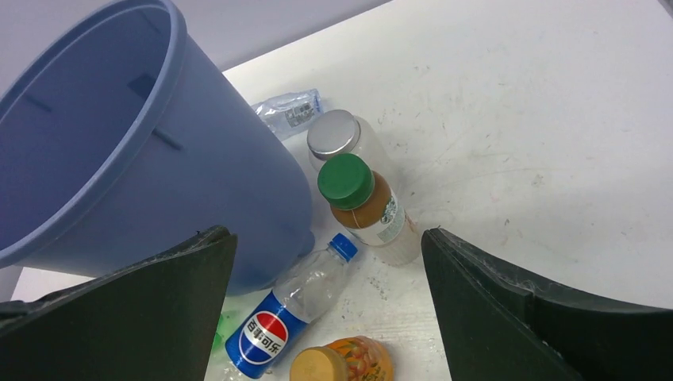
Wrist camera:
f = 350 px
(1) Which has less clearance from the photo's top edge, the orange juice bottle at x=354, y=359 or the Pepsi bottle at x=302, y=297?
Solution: The Pepsi bottle
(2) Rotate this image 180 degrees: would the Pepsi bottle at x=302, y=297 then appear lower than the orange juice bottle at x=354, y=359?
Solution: Yes
